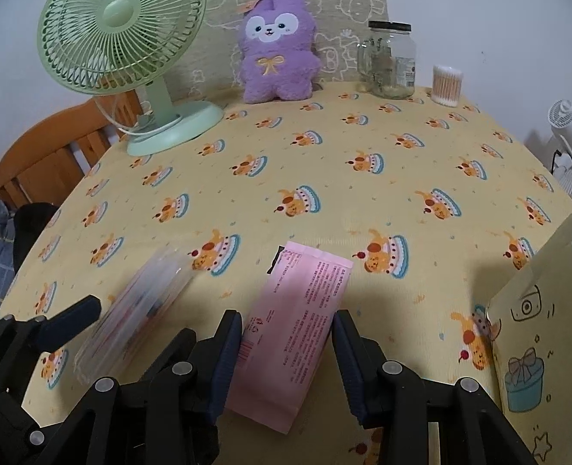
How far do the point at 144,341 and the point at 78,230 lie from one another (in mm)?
192

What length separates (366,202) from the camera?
0.659 feet

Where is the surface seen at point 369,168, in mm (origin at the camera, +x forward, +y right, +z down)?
(234, 77, -60)

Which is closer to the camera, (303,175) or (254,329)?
(254,329)

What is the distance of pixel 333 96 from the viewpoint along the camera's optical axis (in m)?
0.405

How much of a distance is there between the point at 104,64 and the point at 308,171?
26.9cm

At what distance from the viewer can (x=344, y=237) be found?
0.586 feet

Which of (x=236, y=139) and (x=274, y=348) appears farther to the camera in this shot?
(x=236, y=139)

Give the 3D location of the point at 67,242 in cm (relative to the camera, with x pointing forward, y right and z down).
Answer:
(22.4, -24.6, 0.6)

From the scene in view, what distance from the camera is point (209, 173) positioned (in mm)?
264

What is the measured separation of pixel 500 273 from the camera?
137mm

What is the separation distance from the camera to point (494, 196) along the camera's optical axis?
190 millimetres

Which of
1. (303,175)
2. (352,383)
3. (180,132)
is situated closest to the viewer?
(352,383)

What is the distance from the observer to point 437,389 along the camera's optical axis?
6.5cm

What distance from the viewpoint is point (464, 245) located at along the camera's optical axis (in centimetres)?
15.8

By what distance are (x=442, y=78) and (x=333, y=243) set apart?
0.397 meters

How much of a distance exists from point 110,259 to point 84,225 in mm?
96
